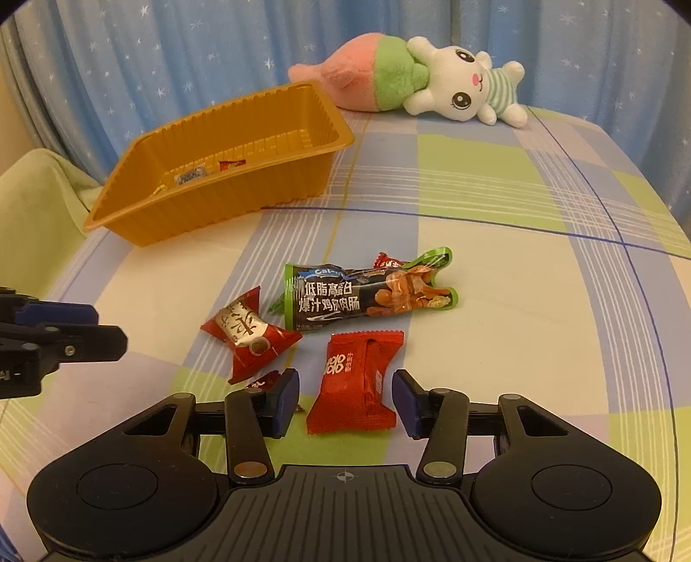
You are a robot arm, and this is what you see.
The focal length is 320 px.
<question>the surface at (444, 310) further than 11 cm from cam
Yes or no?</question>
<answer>yes</answer>
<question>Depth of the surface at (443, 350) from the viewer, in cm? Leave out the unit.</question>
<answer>20.0</answer>
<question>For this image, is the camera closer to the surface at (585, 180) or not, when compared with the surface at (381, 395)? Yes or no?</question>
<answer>no</answer>
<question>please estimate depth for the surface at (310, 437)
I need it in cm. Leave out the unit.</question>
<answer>17.3</answer>
